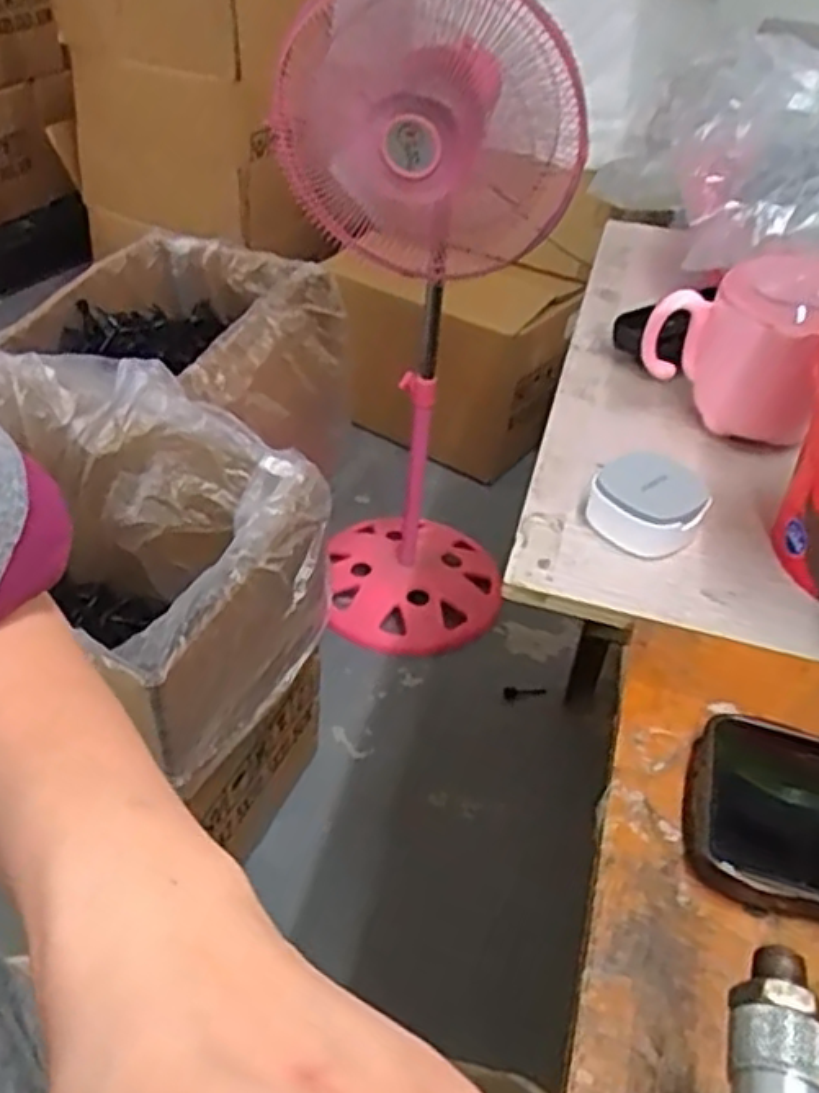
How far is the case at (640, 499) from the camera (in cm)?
49.1
